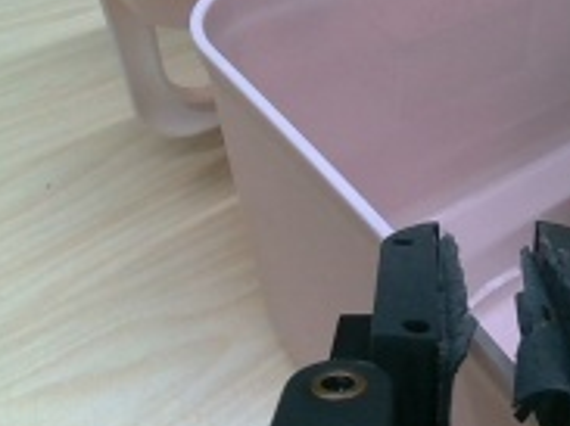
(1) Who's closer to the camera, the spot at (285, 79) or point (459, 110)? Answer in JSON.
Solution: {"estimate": "spot at (285, 79)"}
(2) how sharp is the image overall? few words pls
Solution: a bit soft and low-res
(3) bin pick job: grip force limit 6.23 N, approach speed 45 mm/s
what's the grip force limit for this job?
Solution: 6.23 N
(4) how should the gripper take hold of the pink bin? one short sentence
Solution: Pinch the thin rim gently with one finger on each side of the wall.
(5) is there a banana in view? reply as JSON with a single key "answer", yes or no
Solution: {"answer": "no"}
